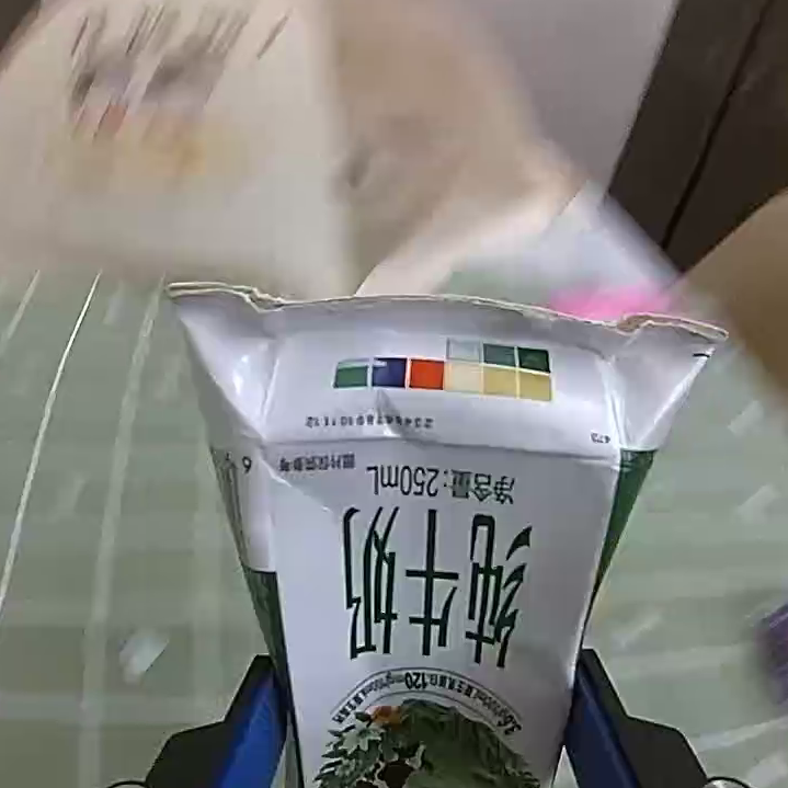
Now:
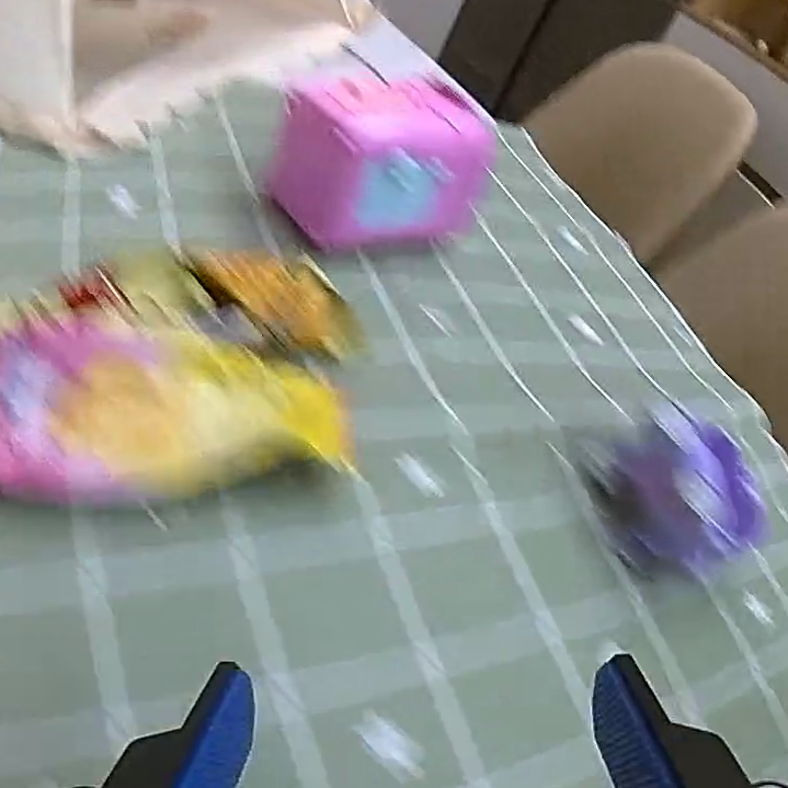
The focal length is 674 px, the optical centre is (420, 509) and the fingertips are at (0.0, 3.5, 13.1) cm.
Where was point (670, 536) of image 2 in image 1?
out of view
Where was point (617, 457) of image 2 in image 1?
[773, 616]
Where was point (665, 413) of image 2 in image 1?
out of view
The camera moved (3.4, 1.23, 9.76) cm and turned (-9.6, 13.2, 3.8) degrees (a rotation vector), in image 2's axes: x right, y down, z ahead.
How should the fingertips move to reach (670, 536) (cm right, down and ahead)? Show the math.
Match in image 1: out of view, so can't triangulate
Estimated depth ≈ 26.4 cm
Right of the camera ≈ 10.3 cm
Down from the camera ≈ 1.1 cm
From the fingertips = (right, down, depth) − fingertips = (10.3, 1.1, 26.4) − (0.0, 3.5, 13.1) = (10.3, -2.4, 13.3) cm
Between the fingers? no
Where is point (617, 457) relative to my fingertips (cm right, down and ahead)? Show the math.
Match in image 1: (773, 616)
Lens distortion: too large to triangulate
Estimated depth ≈ 29.8 cm
Right of the camera ≈ 9.0 cm
Down from the camera ≈ -2.4 cm
From the fingertips = (right, down, depth) − fingertips = (9.0, -2.4, 29.8) − (0.0, 3.5, 13.1) = (9.0, -5.9, 16.7) cm
Between the fingers? no
